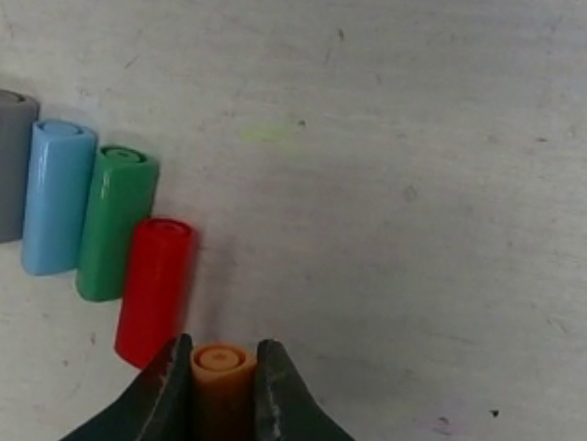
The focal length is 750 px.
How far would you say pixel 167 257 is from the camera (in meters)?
0.147

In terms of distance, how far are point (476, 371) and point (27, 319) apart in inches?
3.94

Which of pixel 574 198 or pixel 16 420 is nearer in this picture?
pixel 574 198

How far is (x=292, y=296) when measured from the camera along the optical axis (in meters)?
0.155

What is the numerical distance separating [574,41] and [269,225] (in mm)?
64

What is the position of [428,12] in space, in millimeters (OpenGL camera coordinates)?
(23, 36, -133)

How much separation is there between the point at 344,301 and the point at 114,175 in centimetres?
5.2

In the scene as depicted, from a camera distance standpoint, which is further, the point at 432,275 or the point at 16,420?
the point at 16,420

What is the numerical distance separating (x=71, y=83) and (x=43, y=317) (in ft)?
0.178

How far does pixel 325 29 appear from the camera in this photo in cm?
13.7

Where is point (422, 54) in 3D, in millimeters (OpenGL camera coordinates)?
(23, 29, -135)

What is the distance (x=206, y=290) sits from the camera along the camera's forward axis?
0.158 m

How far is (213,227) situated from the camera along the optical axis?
0.153m

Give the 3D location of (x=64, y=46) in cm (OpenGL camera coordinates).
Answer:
(-4.5, 3.4, -14.7)

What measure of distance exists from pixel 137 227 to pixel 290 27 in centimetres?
4.9

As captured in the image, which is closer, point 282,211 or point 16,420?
point 282,211

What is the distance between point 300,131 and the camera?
0.471ft

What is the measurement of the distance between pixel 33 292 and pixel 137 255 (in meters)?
0.034

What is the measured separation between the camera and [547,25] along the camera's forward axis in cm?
13.0

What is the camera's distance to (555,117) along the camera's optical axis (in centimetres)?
13.4

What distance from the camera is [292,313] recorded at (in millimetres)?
156
